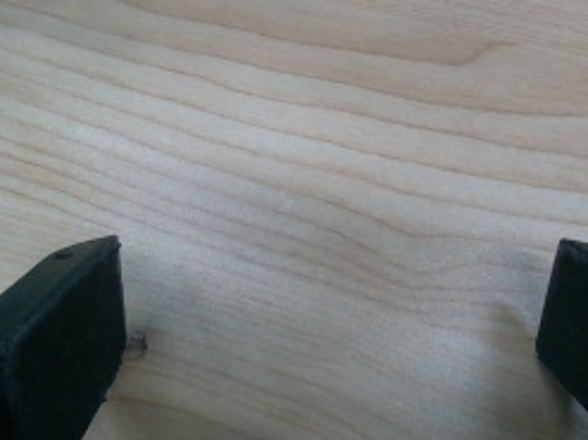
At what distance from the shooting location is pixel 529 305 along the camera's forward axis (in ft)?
0.345

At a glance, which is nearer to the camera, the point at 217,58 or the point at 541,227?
the point at 541,227

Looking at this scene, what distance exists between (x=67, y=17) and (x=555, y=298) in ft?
0.464

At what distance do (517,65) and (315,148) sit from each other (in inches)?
2.37

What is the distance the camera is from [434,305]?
0.344 feet

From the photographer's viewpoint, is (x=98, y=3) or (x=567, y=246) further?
(x=98, y=3)

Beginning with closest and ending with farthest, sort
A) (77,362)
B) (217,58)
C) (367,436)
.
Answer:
(77,362) < (367,436) < (217,58)

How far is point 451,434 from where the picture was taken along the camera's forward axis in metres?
0.093

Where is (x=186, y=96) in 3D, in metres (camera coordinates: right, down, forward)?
(-0.027, -0.031, 0.132)

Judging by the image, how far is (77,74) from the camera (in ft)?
0.445

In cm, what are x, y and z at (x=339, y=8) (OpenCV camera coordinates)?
(1.3, -6.0, 14.9)

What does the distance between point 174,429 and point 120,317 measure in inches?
0.96

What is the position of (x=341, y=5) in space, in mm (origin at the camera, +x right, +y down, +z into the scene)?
(13, -60, 149)

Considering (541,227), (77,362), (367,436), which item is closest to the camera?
(77,362)

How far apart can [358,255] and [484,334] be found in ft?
0.097

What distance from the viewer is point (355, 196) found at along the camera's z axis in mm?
118

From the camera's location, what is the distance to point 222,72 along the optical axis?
13.6 centimetres

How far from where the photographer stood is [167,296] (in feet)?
0.345

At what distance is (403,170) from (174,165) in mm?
53

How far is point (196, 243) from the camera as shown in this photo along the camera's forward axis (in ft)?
0.365

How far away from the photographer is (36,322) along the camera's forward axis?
6.2cm

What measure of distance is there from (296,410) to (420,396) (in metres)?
0.023

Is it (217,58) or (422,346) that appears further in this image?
(217,58)
